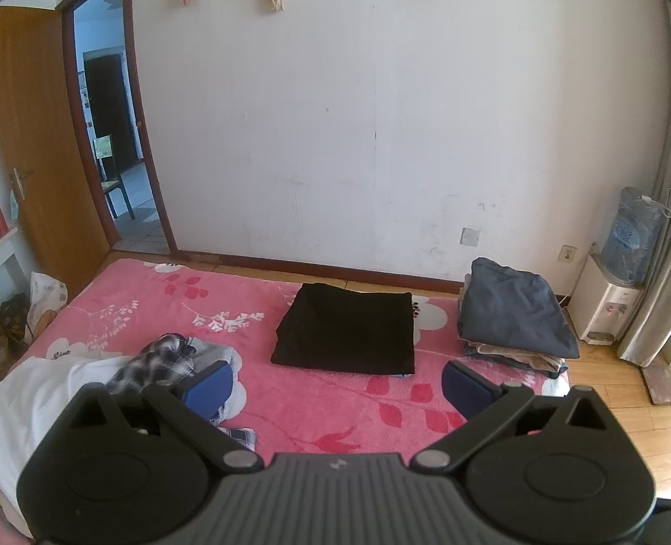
In camera coordinates, the spot at pixel 397,227 has a depth of 5 ft.
Measured from the camera, the spot at pixel 98,71 is 6 ft away.
The spot at pixel 222,96 has a depth from the camera of 4 ft.
